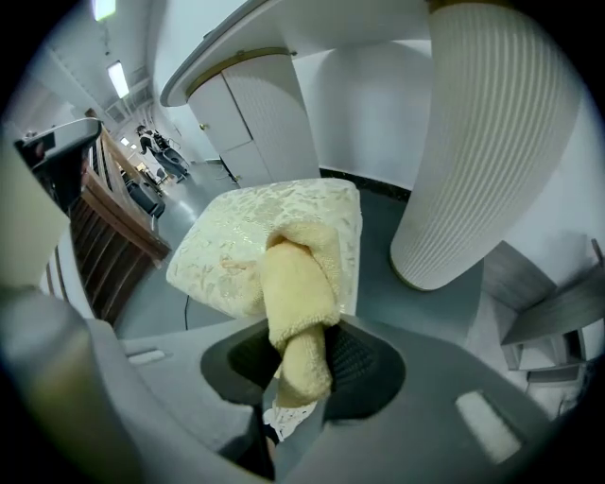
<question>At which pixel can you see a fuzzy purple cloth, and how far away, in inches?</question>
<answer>Fuzzy purple cloth not found</answer>
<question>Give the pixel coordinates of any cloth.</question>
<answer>[298, 294]</answer>
